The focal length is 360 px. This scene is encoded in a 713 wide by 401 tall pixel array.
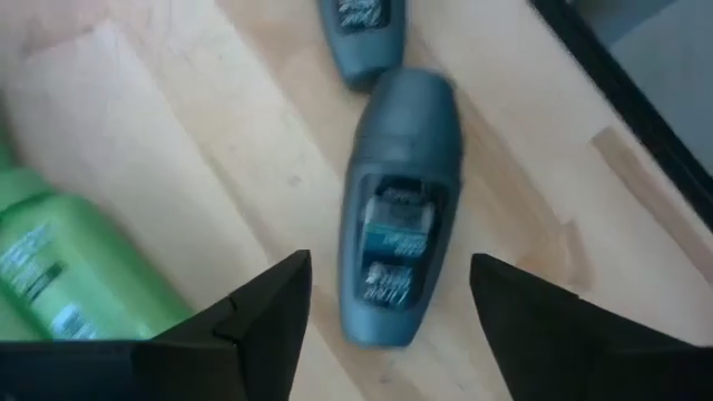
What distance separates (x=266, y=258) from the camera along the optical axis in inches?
6.57

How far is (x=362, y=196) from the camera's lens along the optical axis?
0.13 meters

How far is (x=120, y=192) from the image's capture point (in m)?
0.17

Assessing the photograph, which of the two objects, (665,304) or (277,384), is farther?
(665,304)

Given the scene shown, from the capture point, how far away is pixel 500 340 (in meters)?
0.09

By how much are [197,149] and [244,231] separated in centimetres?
4.6

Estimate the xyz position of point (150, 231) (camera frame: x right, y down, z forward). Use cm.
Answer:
(-9.5, 1.2, 16.3)

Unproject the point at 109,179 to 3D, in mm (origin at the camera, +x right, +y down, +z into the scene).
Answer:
(-116, -11, 166)

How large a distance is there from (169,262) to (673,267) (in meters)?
0.24

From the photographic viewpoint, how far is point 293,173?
177mm

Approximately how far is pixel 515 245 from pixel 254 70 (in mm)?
159

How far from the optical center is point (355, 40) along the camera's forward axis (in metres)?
0.15

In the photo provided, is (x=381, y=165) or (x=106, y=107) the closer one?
(x=381, y=165)

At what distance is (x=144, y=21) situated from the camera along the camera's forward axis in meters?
0.18

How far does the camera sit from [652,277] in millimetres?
177

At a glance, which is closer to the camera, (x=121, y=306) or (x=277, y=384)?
(x=277, y=384)

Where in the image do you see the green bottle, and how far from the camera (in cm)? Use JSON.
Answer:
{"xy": [61, 273], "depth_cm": 13.1}

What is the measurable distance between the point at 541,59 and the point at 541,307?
162 mm
